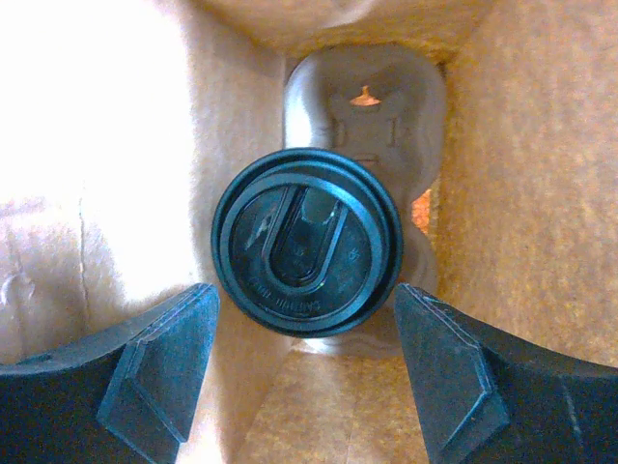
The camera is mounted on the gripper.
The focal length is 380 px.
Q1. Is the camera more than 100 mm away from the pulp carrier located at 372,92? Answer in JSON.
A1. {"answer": true}

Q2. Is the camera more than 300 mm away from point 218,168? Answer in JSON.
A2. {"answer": false}

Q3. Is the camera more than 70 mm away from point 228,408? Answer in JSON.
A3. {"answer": true}

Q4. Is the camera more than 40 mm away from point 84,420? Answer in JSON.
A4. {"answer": true}

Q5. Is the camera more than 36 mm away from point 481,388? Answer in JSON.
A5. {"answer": true}

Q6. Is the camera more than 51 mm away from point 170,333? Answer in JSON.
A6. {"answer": true}

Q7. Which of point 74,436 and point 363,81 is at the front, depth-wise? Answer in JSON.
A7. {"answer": "point 74,436"}

